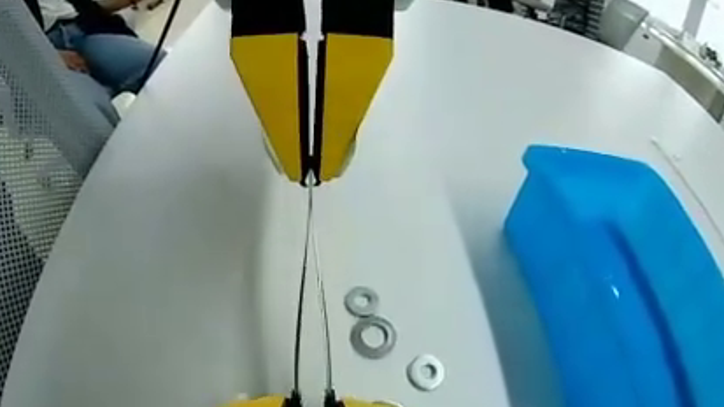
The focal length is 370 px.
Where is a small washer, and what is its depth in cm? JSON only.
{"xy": [374, 351], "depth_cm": 14.7}
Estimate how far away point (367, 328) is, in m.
0.154
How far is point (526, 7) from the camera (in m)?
2.594
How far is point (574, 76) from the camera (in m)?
0.394
